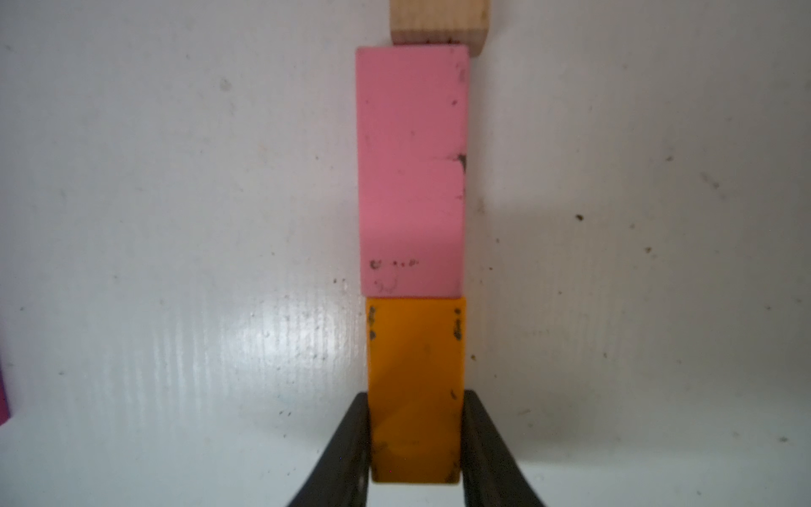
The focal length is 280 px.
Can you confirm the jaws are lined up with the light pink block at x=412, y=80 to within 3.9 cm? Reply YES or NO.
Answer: NO
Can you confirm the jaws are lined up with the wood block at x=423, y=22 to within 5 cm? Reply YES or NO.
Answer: NO
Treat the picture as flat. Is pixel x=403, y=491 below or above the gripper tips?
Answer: below
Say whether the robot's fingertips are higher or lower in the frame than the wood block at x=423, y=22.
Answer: lower
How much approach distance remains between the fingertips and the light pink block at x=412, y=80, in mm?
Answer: 22 mm
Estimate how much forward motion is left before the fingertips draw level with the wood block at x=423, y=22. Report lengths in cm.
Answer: 2.7 cm
